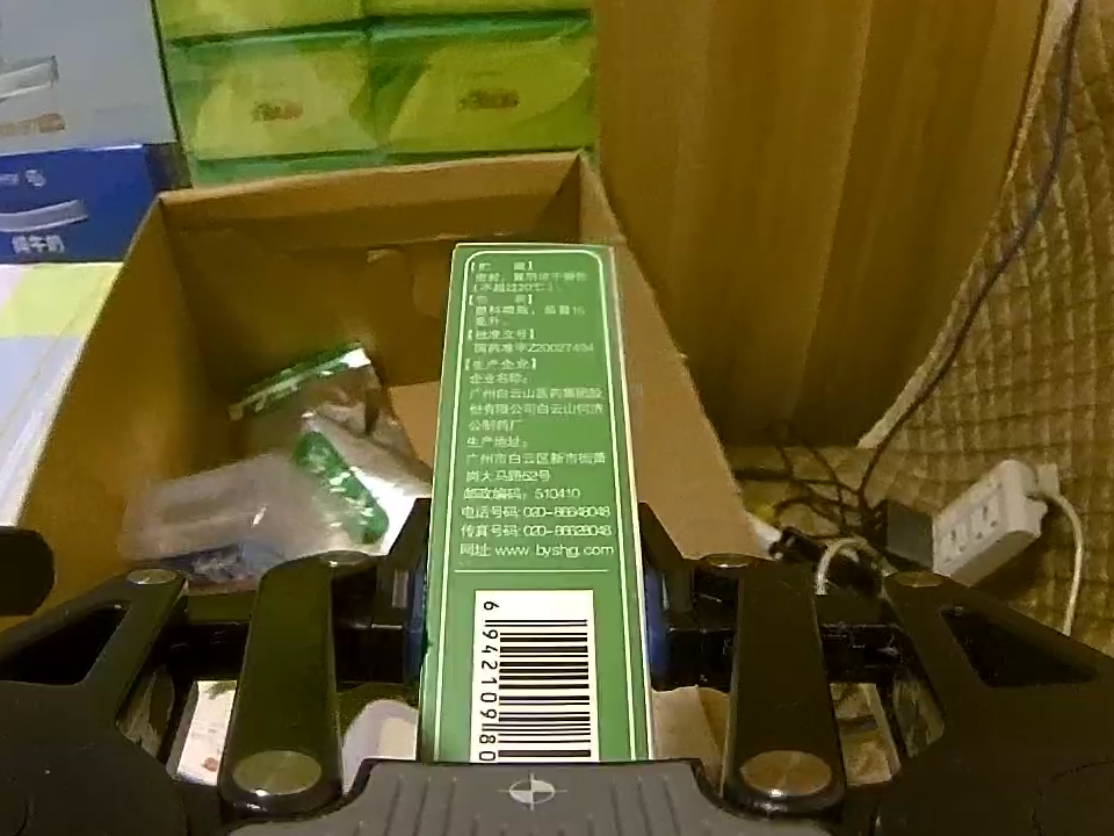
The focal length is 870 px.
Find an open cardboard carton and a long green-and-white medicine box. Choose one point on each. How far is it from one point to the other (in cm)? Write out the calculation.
Open cardboard carton: at (116, 395), depth ≈ 31.6 cm
Long green-and-white medicine box: at (534, 499), depth ≈ 11.3 cm
Offset in the image plane ≈ 16.4 cm
Depth offset = 31.6 - 11.3 = 20.3 cm
Total distance = sqrt(offset in the image plane^2 + depth offset^2) = sqrt(16.4^2 + 20.3^2) = 26.1 cm
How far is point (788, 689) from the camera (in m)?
0.07
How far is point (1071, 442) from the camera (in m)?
0.61
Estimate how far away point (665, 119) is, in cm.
75.8
